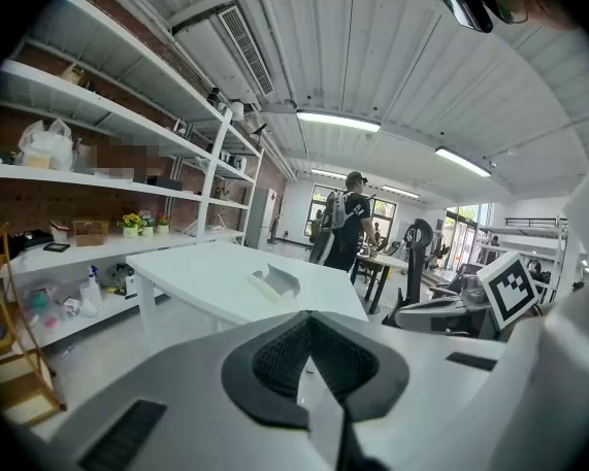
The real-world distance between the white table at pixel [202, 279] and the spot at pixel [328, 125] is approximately 3.3 m.
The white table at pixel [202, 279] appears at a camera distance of 0.4 m.
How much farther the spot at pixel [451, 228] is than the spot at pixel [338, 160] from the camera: 0.7 m.
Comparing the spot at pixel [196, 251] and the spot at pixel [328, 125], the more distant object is the spot at pixel [328, 125].
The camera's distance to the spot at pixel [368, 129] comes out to 1.8 m.
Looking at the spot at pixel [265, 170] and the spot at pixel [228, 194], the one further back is the spot at pixel [265, 170].
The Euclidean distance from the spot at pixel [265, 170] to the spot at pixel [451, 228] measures 7.4 m.
